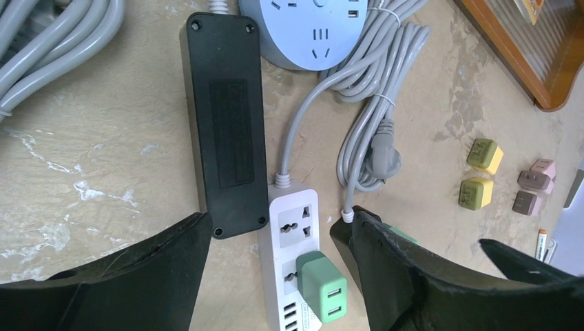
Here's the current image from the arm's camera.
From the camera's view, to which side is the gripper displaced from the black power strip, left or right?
Right.
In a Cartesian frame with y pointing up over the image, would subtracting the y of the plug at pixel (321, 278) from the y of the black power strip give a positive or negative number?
Positive.
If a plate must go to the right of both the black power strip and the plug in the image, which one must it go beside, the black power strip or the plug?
The plug.
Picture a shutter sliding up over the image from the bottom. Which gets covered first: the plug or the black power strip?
The plug.
